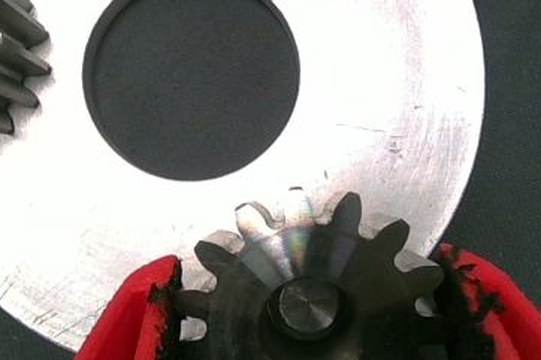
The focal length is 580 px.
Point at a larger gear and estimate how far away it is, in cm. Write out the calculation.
Position in the image: (317, 332)
Endpoints: (206, 330), (443, 330)
Span in pixels = 443 - 206 = 237 px
True span: about 3.5 cm
Depth = focal length * true span / span in pixels = 580 * 3.5 / 237 = 8.6 cm
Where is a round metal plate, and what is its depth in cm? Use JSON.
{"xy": [45, 214], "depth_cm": 13.4}
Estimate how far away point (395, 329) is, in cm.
8.4
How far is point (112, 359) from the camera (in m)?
0.075
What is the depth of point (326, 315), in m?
0.092
